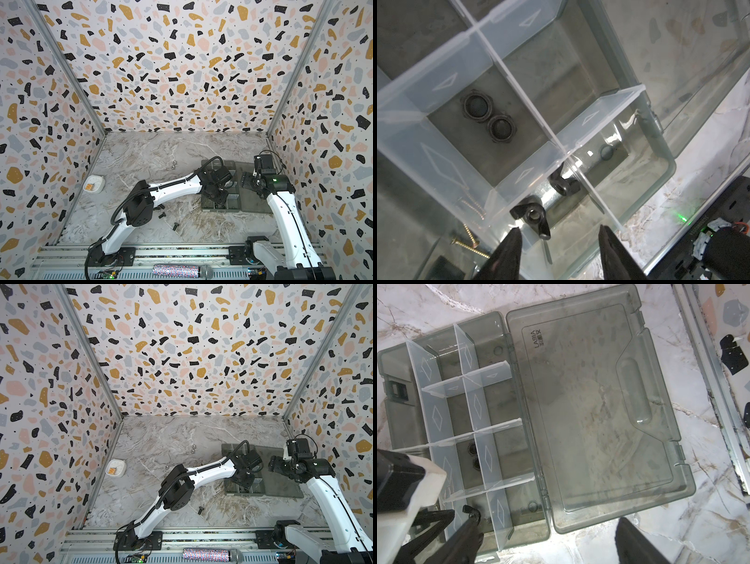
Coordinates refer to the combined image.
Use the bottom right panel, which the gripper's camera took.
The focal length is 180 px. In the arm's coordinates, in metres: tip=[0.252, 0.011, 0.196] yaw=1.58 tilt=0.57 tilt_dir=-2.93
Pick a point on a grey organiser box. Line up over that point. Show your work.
Grey organiser box: pixel (390, 421)
Spot straight below the gripper: (561, 472)
Gap right in the image ≈ -0.243 m
Gap up in the image ≈ 0.071 m
Image right, in the arm's axes = (cos(yaw), sin(yaw)) = (cos(1.58), sin(1.58)) = (-0.009, 1.000)
Image up, in the arm's axes = (-sin(yaw), cos(yaw)) = (-1.000, -0.009)
Move = gap right * image right + gap up * image up = -0.243 * (-0.009, 1.000) + 0.071 * (-1.000, -0.009) = (-0.069, -0.244) m
Goal = tip + move = (0.252, 0.011) + (-0.069, -0.244) = (0.183, -0.233) m
Distance to move = sqrt((-0.069)^2 + (-0.244)^2) = 0.254 m
Lined up before the move (within 0.02 m)? 0.254 >= 0.02, so no
